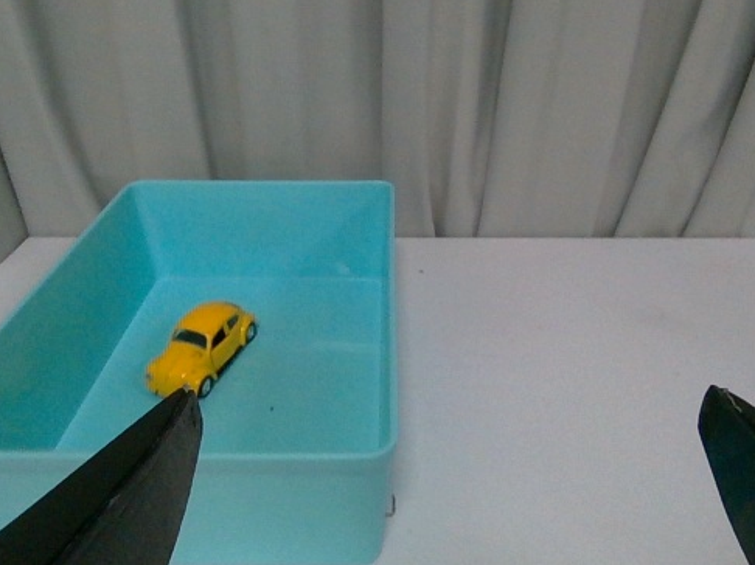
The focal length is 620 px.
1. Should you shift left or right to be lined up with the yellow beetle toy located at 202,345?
Left
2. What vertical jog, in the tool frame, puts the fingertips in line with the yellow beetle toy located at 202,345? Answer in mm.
207 millimeters down
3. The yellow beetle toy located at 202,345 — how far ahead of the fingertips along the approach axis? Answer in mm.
283 millimeters
